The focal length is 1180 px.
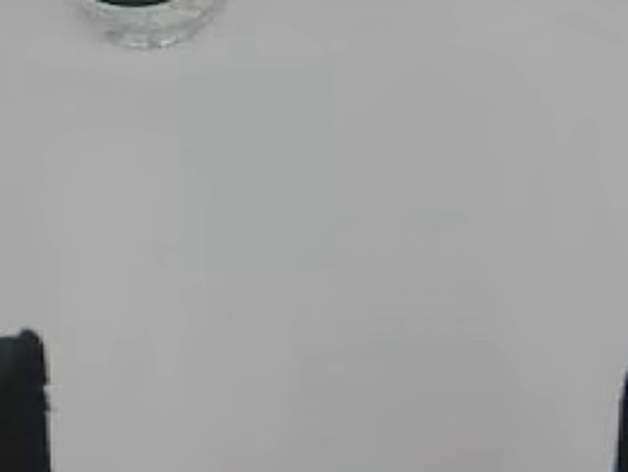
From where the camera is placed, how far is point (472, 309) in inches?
14.85

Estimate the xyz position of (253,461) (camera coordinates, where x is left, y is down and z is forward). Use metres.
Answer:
(0.017, 0.065, 0.352)

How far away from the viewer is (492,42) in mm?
437

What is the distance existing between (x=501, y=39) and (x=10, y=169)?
18.4 centimetres

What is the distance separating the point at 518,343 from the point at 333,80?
0.120 m

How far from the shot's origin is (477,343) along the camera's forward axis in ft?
1.218

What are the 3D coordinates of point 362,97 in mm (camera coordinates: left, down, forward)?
(-17, -50, 424)

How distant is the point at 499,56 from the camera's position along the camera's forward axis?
434 millimetres

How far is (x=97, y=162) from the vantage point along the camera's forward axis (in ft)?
1.341

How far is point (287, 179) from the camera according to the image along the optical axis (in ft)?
1.328

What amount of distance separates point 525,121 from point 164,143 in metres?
0.128

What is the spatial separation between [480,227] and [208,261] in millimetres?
91

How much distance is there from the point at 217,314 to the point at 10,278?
0.224 feet

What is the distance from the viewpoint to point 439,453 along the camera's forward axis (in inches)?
13.89

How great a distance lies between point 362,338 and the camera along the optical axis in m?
0.373

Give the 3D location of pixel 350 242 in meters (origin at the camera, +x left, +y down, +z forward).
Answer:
(-0.012, 0.002, 0.391)

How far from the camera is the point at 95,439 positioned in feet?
1.168
